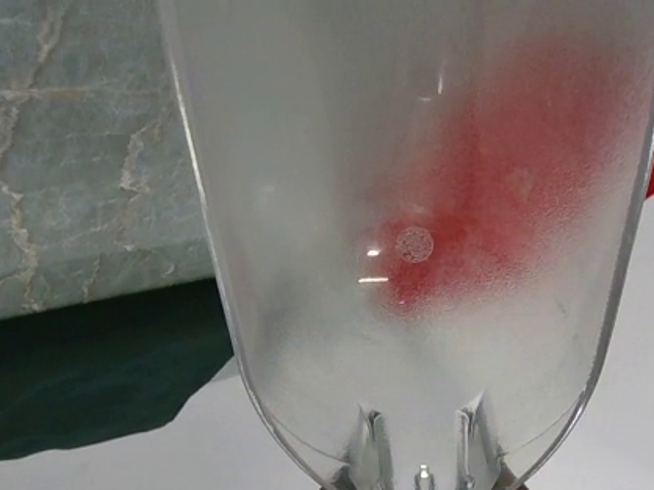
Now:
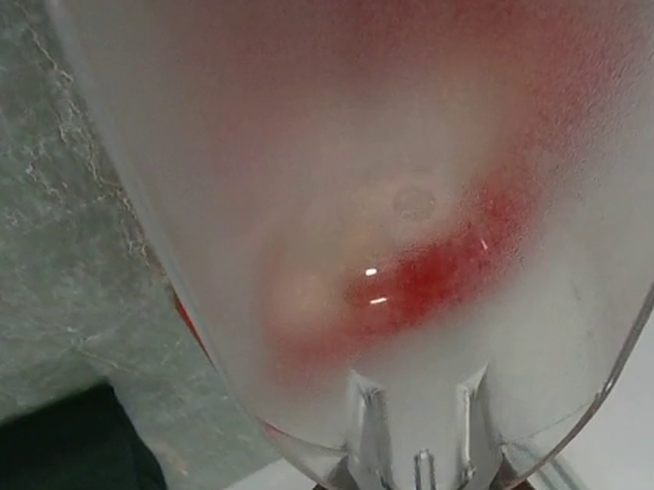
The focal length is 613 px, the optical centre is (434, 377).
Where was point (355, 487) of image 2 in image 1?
on the gripper
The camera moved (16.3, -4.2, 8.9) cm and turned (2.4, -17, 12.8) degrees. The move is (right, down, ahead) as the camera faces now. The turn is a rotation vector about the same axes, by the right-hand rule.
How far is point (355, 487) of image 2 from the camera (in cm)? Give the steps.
Same point in image 1: it moves with the camera, so can't triangulate
Estimated depth ≈ 11.5 cm
